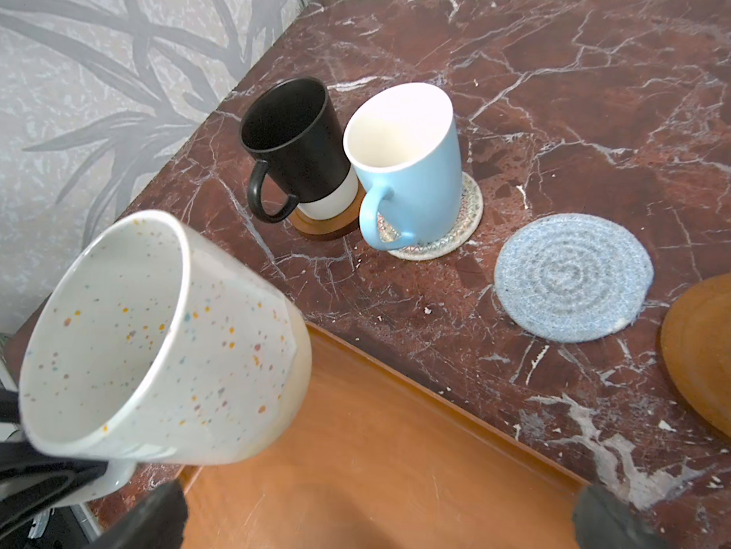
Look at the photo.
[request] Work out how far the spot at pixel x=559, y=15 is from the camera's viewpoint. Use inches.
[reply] Around 17.9 in.
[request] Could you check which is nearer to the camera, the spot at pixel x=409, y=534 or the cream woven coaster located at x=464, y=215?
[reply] The spot at pixel x=409, y=534.
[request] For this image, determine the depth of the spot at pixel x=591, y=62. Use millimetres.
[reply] Around 402 mm.
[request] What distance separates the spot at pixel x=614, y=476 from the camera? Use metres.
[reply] Around 0.234 m.
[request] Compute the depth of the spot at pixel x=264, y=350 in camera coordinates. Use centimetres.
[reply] Around 16.7 cm.
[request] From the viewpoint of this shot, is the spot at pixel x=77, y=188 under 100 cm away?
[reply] Yes.
